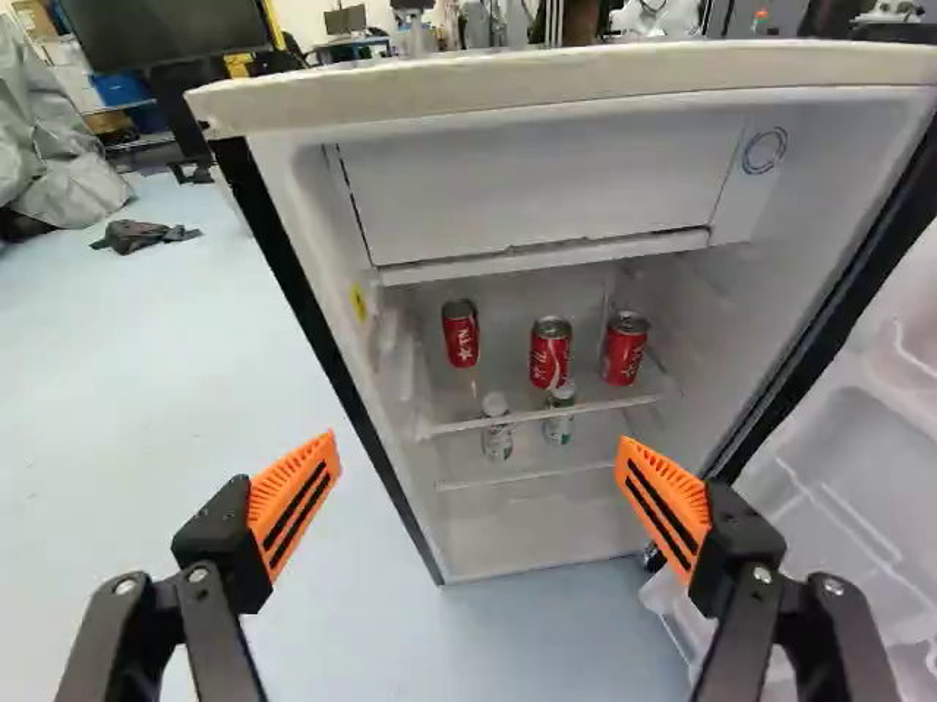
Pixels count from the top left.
[request] Does dragging the fridge @ (x=726, y=190) leftward take it away from the middle of the image?
(1) no
(2) yes
[reply] 1
[request] If a printed copy of the photo were rotated by 180 degrees once, where would the fridge @ (x=726, y=190) be, right or left?
(1) right
(2) left
[reply] 2
